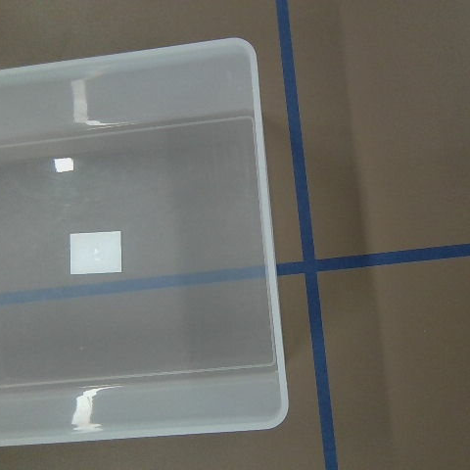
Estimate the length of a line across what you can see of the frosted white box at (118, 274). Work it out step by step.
Actual size ≈ 23.8 cm
Opposite edges: (105, 57), (129, 437)
Size in pixels = √((129 - 105)² + (437 - 57)²) = 381 px
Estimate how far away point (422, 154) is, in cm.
37.4
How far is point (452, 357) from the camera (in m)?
0.362
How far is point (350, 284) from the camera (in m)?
0.372
